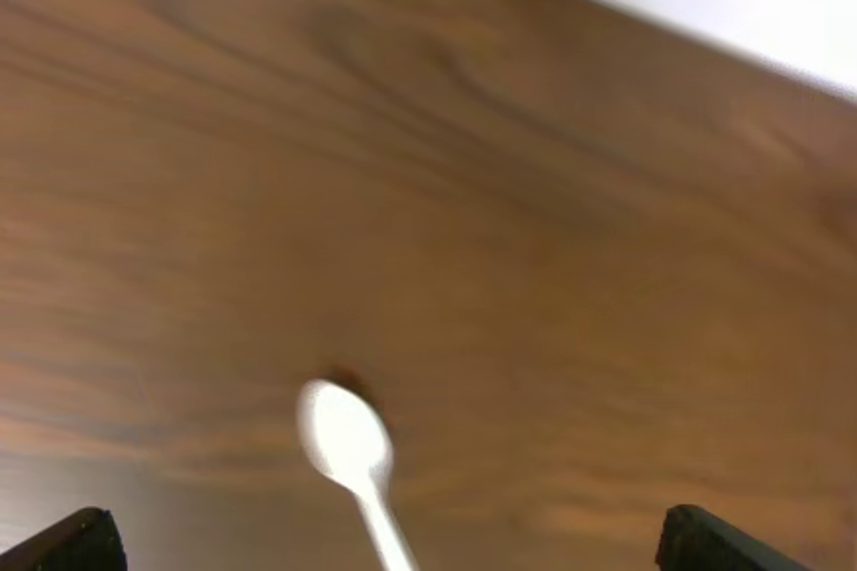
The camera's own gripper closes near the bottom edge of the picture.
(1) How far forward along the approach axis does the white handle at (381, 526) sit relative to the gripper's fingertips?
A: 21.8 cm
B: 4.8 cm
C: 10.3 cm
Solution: A: 21.8 cm
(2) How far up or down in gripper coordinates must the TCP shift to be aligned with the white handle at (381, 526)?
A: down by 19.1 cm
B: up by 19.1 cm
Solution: A: down by 19.1 cm
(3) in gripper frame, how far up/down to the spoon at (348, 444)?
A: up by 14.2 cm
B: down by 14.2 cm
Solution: B: down by 14.2 cm
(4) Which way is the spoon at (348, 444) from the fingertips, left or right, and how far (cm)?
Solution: left by 1.9 cm
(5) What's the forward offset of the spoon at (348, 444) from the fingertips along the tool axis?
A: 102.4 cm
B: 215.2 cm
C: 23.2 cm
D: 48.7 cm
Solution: C: 23.2 cm
